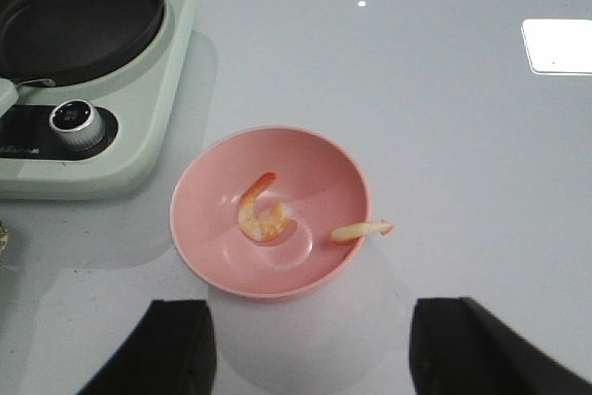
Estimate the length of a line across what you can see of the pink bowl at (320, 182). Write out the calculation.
Real span ≈ 13.3 cm
Edges: (170, 213), (369, 213)
Apparent span = 369 − 170 = 199 px
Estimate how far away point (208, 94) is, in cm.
47.3
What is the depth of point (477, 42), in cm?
49.6
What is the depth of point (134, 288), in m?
0.378
